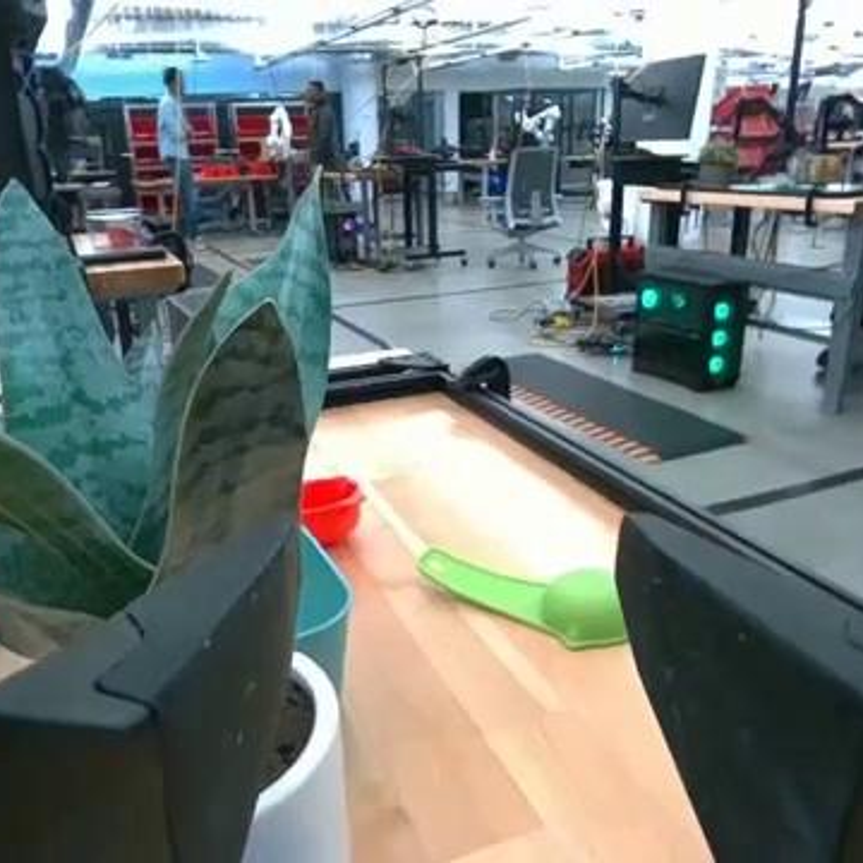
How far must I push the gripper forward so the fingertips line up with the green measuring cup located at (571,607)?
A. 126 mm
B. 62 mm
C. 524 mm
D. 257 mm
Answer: D
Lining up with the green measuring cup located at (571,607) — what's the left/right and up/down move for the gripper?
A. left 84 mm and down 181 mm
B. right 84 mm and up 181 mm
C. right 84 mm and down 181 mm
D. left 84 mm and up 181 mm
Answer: C
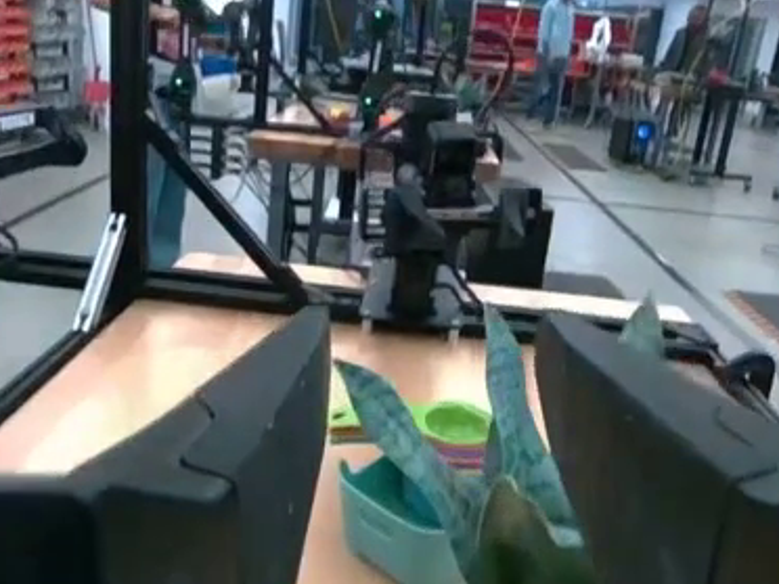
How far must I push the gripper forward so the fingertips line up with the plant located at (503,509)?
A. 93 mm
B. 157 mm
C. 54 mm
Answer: A
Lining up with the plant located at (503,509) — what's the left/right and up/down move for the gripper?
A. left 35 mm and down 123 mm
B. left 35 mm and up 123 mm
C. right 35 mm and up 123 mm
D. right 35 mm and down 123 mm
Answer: D
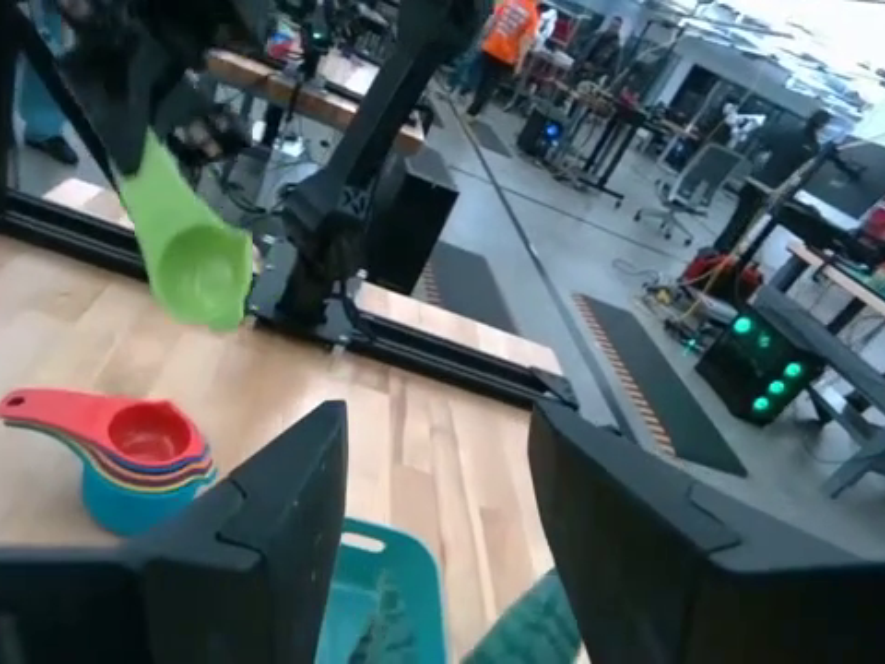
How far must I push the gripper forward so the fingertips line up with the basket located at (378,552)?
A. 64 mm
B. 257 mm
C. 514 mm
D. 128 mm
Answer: B
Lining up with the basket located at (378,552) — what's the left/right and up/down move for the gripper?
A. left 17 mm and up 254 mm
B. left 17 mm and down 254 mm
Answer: B
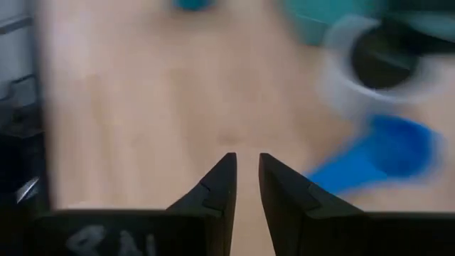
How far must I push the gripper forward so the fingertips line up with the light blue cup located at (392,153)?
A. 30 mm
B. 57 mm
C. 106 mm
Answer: C
